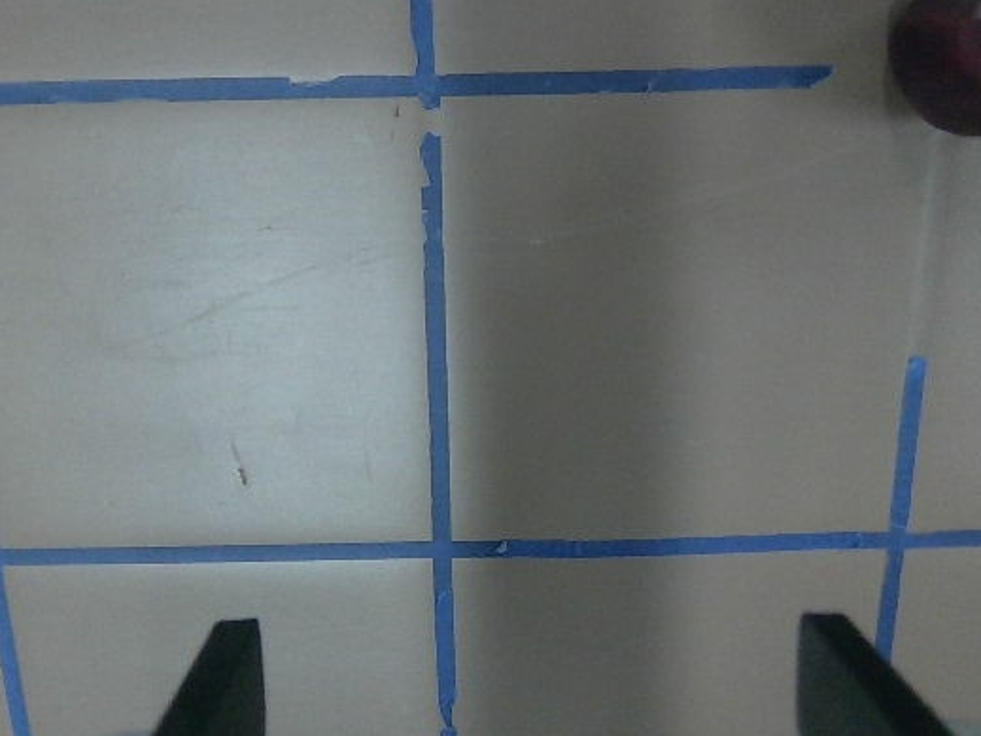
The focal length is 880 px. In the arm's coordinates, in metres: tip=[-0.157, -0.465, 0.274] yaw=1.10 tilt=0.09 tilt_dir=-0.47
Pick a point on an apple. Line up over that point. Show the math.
Apple: pixel (974, 36)
Going straight down, the gripper lands at: (485, 320)
Gap right in the picture ≈ 0.195 m
Gap up in the picture ≈ 0.124 m
Picture right, in the arm's axes = (cos(yaw), sin(yaw)) = (cos(1.10), sin(1.10)) = (0.454, 0.891)
Picture up, in the arm's axes = (-sin(yaw), cos(yaw)) = (-0.891, 0.454)
Move = gap right × picture right + gap up × picture up = 0.195 × (0.454, 0.891) + 0.124 × (-0.891, 0.454) = (-0.022, 0.230) m
New position = tip + move = (-0.157, -0.465) + (-0.022, 0.230) = (-0.179, -0.235) m
Distance to move = √((-0.022)² + 0.230²) = 0.231 m
Lined up before the move (within 0.02 m)? 0.231 ≥ 0.02, so no
